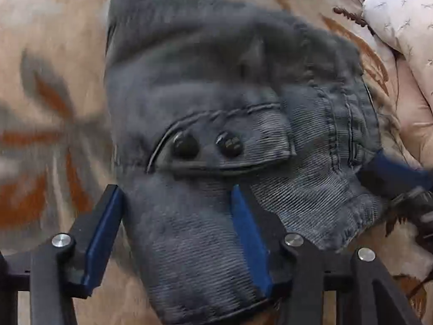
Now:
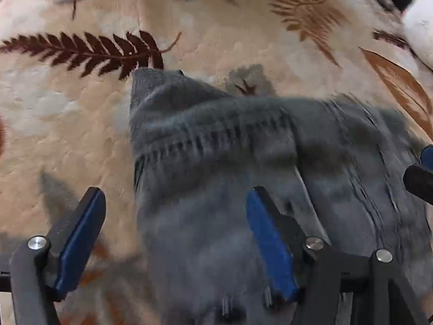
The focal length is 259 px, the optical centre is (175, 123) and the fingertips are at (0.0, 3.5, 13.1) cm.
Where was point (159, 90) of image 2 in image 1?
out of view
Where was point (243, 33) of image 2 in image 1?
out of view
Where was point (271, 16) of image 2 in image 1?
out of view
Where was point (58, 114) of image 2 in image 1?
[45, 14]
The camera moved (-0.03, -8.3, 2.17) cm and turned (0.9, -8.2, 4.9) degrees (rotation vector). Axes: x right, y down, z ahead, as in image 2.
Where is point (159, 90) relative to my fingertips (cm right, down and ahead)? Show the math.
Same point in image 1: out of view, so can't triangulate
Estimated depth ≈ 16.1 cm
Right of the camera = (x − centre x) × depth / focal length = (159 − 175) × 16.1 / 259 = -1.0 cm
Down from the camera = (y − centre y) × depth / focal length = (90 − 123) × 16.1 / 259 = -2.1 cm
From the fingertips = (right, down, depth) − fingertips = (-1.0, -2.1, 16.1) − (0.0, 3.5, 13.1) = (-1.0, -5.6, 3.0) cm
Is that point where the fingertips would close? no
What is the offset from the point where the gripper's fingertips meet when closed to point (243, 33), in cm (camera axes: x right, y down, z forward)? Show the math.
Same point in image 1: out of view, so can't triangulate
Estimated depth ≈ 27.0 cm
Right of the camera ≈ 7.6 cm
Down from the camera ≈ -10.0 cm
From the fingertips = (right, down, depth) − fingertips = (7.6, -10.0, 27.0) − (0.0, 3.5, 13.1) = (7.6, -13.5, 13.9) cm
Is that point where the fingertips would close? no
